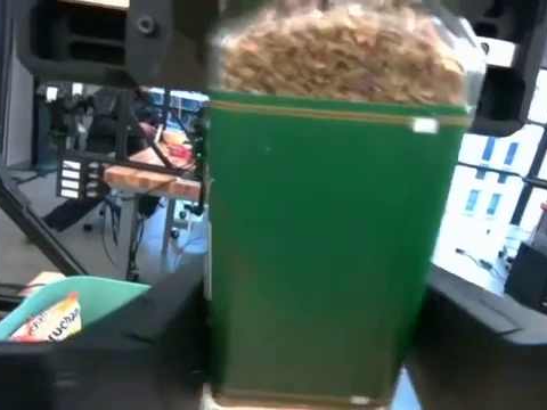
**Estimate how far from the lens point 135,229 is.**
157.8 cm

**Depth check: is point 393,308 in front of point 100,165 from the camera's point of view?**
yes

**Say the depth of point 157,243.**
250.6 cm

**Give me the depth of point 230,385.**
8.1 cm

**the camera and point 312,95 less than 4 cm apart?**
no

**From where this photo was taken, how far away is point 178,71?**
10.9 cm

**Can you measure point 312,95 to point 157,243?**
258.2 cm

